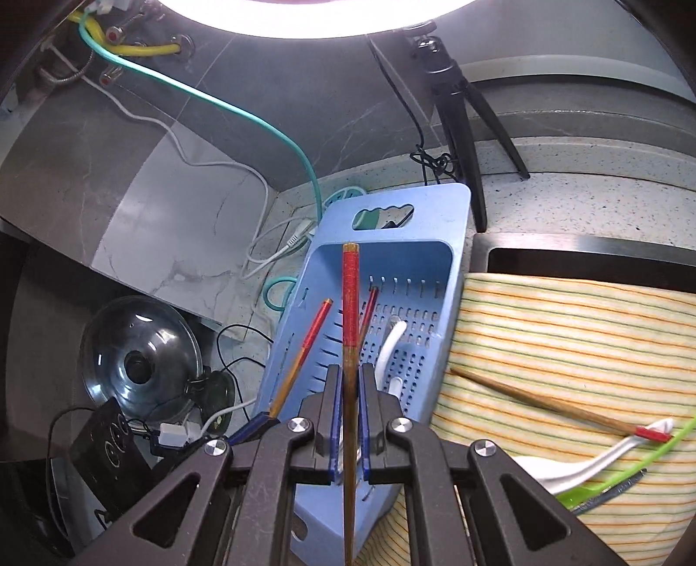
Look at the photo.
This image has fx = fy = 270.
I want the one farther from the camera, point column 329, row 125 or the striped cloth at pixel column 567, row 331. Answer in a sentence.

Of the pair point column 329, row 125 and the striped cloth at pixel column 567, row 331, the one farther out is point column 329, row 125.

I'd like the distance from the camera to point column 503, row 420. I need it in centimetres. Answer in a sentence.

Measured from the camera, point column 503, row 420 is 15.8 centimetres away.

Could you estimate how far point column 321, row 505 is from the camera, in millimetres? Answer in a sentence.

The estimated depth of point column 321, row 505 from the camera is 182 millimetres.

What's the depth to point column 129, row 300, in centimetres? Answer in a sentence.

The distance from the camera to point column 129, row 300 is 42.8 centimetres.

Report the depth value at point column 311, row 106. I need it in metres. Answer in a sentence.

The camera sees point column 311, row 106 at a depth of 0.299 metres.

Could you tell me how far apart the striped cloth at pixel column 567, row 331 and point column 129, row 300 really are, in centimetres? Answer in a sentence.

A string stretched from the striped cloth at pixel column 567, row 331 to point column 129, row 300 would measure 68.3 centimetres.

